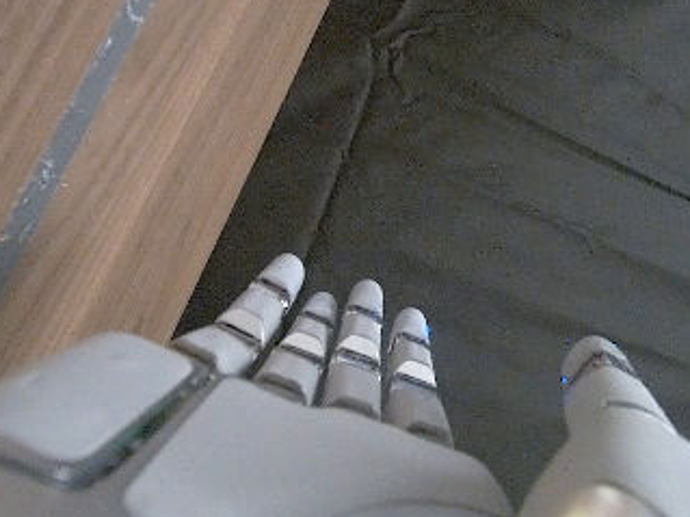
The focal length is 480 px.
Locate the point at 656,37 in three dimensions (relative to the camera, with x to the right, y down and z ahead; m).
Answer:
(0.370, -0.240, 0.549)

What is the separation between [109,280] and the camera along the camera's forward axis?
1.033 ft

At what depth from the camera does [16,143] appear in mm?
204

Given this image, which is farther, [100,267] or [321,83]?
[321,83]

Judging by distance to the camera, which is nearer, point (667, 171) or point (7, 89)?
point (7, 89)

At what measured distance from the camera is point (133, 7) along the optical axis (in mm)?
241

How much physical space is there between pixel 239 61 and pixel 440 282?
26.8 cm

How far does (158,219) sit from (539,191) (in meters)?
0.385

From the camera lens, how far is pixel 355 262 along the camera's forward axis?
500 mm

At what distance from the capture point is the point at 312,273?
1.626 feet

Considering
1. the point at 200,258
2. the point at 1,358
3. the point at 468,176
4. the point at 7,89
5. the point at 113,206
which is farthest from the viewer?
the point at 468,176

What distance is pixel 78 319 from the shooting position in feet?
0.978

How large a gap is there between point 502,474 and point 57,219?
1.456ft

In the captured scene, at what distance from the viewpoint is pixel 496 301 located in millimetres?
500

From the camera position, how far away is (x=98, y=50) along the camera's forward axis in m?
0.230

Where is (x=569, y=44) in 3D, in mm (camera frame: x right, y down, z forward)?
(260, -226, 543)

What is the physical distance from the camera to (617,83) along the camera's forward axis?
539 mm

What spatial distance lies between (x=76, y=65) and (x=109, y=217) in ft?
0.293

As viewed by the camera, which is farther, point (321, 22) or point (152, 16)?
point (321, 22)

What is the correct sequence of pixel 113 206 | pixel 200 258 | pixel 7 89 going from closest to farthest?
pixel 7 89
pixel 113 206
pixel 200 258

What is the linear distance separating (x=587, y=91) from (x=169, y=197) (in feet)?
1.508

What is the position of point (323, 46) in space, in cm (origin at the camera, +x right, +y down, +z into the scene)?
(-1.9, -20.5, 53.0)

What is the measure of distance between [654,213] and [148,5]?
1.727 ft
